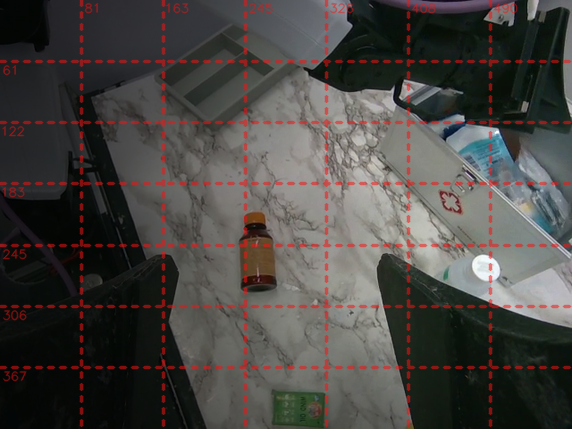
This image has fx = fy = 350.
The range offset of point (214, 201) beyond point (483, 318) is 434mm.
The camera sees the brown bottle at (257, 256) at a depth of 428mm.
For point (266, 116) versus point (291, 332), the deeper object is point (266, 116).
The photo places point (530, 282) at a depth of 452mm.
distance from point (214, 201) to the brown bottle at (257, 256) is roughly 128mm
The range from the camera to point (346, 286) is 454mm.
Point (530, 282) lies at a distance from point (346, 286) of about 241mm.
